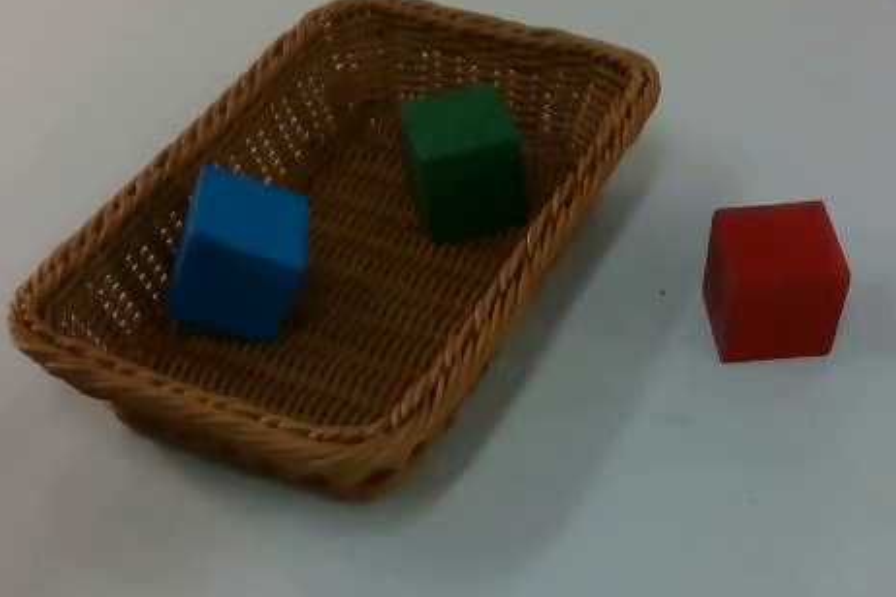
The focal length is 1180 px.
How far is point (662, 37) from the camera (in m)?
0.713
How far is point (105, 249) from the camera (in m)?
0.525
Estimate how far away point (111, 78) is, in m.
0.716
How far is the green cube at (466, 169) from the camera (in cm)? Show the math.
True size ≈ 6.8 cm
Edges: (451, 93), (479, 234)
Size in the image = √((479 - 451)² + (234 - 93)²) = 144 px
Depth = focal length · true size / size in the image = 1180 · 6.8 / 144 = 55.7 cm
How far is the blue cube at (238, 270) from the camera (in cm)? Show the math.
True size ≈ 6.9 cm
Edges: (221, 331), (263, 184)
Size in the image = √((263 - 221)² + (331 - 184)²) = 153 px
Depth = focal length · true size / size in the image = 1180 · 6.9 / 153 = 53.2 cm
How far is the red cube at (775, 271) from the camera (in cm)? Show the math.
True size ≈ 6.7 cm
Edges: (770, 207), (782, 357)
Size in the image = √((782 - 770)² + (357 - 207)²) = 150 px
Depth = focal length · true size / size in the image = 1180 · 6.7 / 150 = 52.7 cm
